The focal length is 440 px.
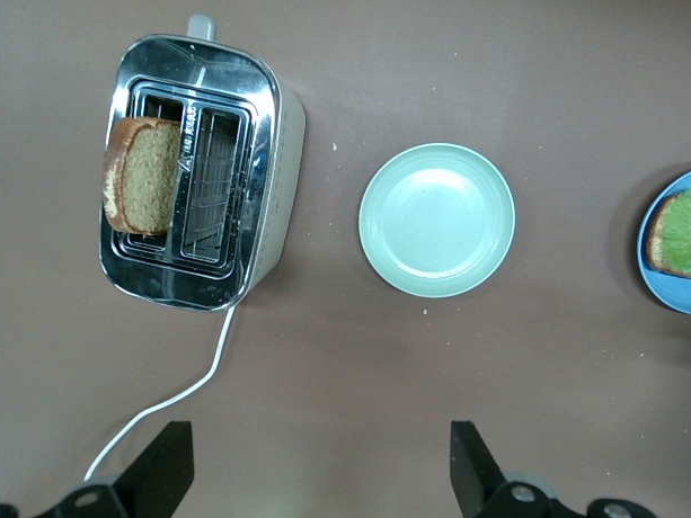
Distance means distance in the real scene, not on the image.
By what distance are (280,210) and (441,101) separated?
250 millimetres

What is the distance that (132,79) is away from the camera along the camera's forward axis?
384 millimetres

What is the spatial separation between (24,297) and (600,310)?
81.3cm

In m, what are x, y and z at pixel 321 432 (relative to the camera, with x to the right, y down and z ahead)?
(-0.035, 0.260, 0.648)

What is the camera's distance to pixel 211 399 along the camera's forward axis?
645 millimetres

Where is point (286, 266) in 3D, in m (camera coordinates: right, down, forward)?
(-0.080, 0.010, 0.600)

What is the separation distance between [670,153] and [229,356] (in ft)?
2.13

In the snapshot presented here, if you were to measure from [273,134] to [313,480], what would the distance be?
20.78 inches

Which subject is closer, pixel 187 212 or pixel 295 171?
pixel 187 212

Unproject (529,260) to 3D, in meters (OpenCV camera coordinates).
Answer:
(0.248, 0.002, 0.584)

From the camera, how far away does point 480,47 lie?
53.7 centimetres

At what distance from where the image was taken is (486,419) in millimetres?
632

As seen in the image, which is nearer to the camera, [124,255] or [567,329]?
[124,255]

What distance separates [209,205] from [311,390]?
12.75 inches

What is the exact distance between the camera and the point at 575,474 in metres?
0.64

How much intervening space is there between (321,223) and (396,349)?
20.6 cm

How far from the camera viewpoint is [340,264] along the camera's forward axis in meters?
0.60

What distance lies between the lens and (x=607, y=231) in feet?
1.88

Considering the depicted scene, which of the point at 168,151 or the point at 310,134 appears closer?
the point at 168,151

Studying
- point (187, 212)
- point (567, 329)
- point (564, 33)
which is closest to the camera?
point (187, 212)

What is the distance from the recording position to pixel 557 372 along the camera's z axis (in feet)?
2.01

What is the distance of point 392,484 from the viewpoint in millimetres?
661

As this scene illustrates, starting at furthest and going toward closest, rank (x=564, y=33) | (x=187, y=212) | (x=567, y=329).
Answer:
1. (x=567, y=329)
2. (x=564, y=33)
3. (x=187, y=212)
